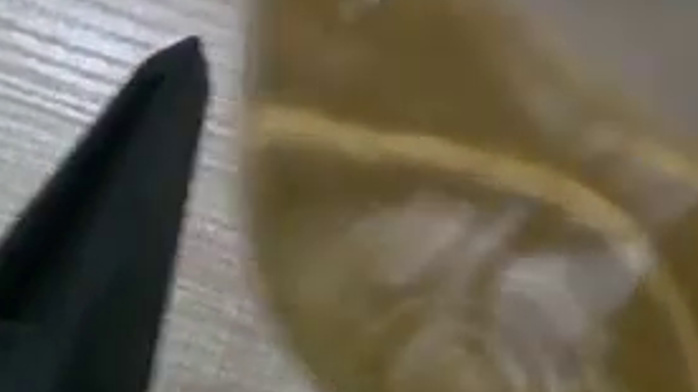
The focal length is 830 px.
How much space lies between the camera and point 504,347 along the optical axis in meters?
0.164

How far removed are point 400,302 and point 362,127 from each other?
0.037m

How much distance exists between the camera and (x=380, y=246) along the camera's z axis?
6.76 inches

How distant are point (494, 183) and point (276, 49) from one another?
0.057m

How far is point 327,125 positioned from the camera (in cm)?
17.8

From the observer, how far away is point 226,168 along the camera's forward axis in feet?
0.593

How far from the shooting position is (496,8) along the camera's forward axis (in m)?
0.185

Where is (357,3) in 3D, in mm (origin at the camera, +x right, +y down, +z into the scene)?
(2, -44, 185)

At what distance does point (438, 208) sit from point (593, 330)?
3.8cm

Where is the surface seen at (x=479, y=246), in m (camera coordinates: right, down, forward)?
(0.026, 0.010, 0.167)

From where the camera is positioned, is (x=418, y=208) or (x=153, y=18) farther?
(x=153, y=18)

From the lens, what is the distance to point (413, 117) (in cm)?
17.6

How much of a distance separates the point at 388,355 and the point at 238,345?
0.034 metres

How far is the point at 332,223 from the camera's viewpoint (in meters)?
0.174

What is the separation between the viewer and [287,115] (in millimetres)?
180

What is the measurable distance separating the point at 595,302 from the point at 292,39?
0.085 m

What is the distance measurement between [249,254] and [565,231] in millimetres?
65

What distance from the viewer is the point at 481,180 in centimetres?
16.9

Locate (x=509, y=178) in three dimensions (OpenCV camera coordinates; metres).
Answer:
(0.033, -0.004, 0.169)
